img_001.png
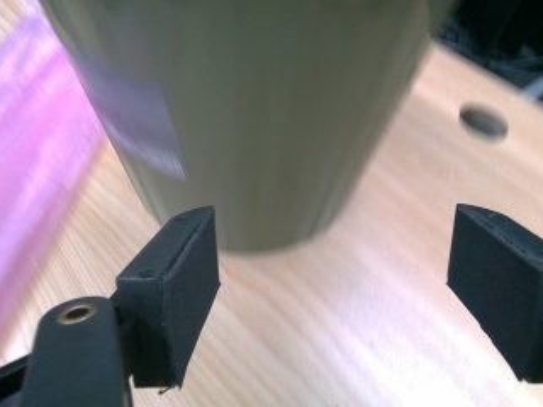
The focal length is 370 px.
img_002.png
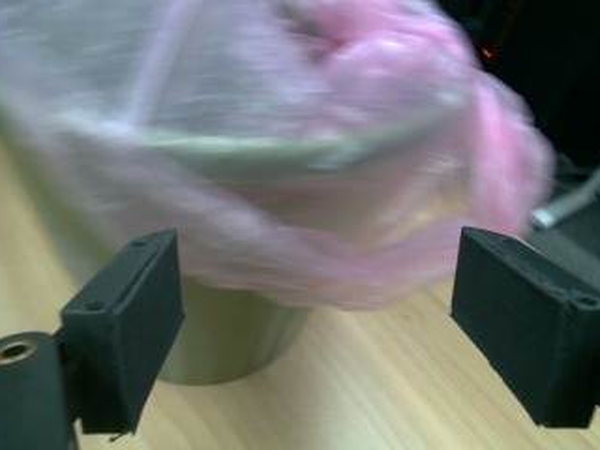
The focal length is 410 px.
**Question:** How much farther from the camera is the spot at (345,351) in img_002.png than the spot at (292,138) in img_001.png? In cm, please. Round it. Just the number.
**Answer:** 14

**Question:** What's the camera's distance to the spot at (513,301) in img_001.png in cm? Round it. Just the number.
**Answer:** 7

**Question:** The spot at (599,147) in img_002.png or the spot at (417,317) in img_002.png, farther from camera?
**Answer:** spot at (599,147) in img_002.png

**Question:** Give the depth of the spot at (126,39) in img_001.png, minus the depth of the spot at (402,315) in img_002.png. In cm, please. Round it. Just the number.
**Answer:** -20

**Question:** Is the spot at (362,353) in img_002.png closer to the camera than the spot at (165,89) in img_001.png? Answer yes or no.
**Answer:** No

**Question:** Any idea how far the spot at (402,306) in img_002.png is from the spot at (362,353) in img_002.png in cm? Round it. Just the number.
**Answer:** 6

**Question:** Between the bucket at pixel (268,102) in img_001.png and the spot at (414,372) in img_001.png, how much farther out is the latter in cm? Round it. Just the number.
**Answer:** 7

